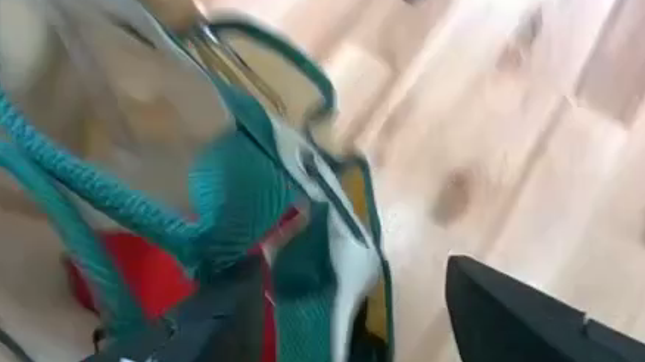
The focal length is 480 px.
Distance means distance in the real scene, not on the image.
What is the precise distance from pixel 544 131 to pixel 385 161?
9.9cm

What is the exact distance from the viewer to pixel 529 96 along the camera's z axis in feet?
0.980

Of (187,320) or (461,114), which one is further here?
(461,114)

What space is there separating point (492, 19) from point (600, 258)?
0.162 m

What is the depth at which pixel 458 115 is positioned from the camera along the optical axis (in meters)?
0.293

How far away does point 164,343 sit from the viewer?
6.4 cm

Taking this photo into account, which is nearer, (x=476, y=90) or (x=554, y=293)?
(x=554, y=293)

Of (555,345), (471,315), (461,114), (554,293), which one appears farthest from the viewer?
(461,114)

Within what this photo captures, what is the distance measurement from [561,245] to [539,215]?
0.066ft

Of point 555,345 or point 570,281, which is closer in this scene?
point 555,345

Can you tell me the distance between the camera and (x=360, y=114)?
291 mm

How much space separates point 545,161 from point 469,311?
8.87 inches

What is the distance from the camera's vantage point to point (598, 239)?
0.891ft

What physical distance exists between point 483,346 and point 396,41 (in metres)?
0.254

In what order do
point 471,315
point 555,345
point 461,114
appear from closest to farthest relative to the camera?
point 555,345 < point 471,315 < point 461,114

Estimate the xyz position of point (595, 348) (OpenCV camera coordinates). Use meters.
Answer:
(0.037, 0.023, 0.064)

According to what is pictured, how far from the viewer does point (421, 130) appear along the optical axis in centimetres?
28.9

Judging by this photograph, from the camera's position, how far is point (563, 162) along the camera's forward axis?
0.937 feet

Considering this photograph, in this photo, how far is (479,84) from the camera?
300mm

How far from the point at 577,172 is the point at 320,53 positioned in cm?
17.1

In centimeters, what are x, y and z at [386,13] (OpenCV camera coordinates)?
(4.1, -10.8, 31.4)

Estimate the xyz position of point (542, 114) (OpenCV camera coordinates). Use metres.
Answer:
(0.134, -0.041, 0.295)

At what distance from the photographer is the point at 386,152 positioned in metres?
0.284
